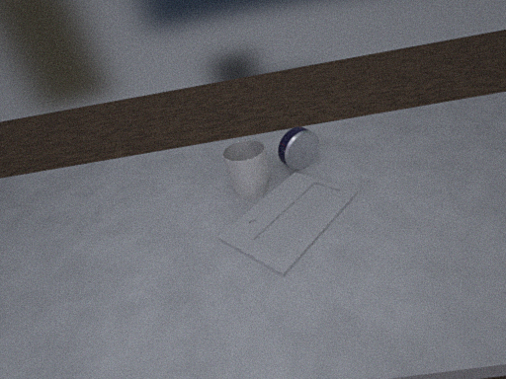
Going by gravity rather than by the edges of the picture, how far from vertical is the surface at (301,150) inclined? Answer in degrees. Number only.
0
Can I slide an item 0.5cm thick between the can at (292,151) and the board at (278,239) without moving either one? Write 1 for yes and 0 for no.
1
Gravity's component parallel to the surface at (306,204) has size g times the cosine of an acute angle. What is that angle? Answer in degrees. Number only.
90
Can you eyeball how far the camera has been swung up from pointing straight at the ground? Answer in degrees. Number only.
56
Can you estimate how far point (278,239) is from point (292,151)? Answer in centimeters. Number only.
19.8
